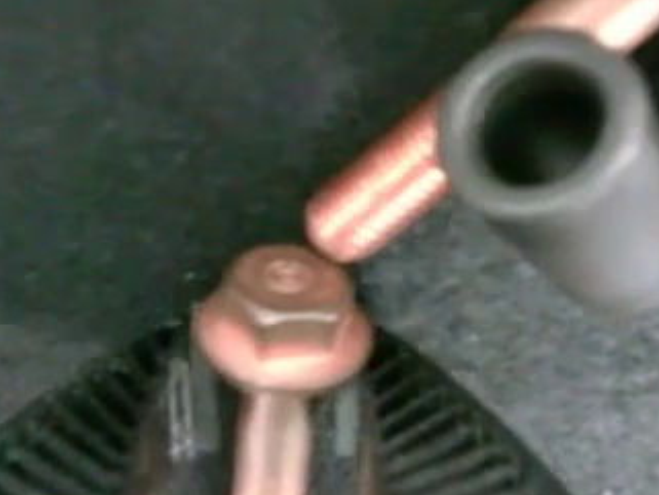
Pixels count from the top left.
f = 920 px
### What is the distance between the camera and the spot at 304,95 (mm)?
106

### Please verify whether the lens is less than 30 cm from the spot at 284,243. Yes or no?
yes

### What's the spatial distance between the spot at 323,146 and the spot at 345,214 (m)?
0.01

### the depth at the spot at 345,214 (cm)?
10

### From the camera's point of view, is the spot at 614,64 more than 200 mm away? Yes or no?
no

